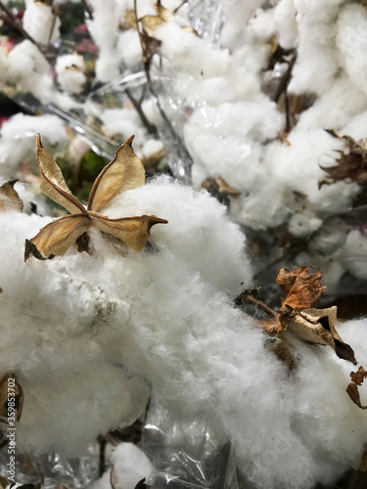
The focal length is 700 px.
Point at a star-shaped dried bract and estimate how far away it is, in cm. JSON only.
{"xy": [97, 200], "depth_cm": 26.8}
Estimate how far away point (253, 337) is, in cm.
27.0
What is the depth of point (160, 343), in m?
0.258
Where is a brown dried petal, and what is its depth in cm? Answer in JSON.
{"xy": [55, 181], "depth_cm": 27.0}
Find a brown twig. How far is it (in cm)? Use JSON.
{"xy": [254, 303], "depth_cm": 28.6}
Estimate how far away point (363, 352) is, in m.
0.283
